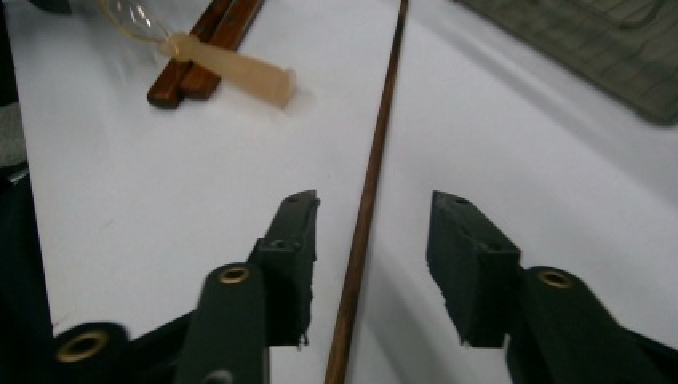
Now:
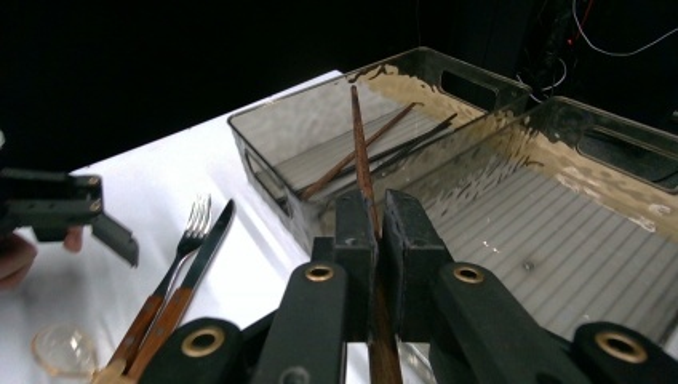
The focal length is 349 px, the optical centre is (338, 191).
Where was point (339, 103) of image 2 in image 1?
out of view
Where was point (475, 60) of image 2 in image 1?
out of view
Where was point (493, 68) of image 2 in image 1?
out of view
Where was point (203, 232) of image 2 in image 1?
out of view
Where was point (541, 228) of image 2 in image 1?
out of view
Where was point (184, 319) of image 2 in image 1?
[256, 21]
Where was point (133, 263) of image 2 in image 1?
out of view
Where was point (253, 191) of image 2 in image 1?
out of view
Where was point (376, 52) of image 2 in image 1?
out of view
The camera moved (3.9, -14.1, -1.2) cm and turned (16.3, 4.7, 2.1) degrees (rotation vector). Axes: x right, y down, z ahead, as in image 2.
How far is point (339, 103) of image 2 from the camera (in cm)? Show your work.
Same point in image 1: out of view, so can't triangulate
Depth by eye ≈ 40.2 cm
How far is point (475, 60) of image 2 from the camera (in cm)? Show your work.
Same point in image 1: out of view, so can't triangulate
Depth by eye ≈ 128.7 cm
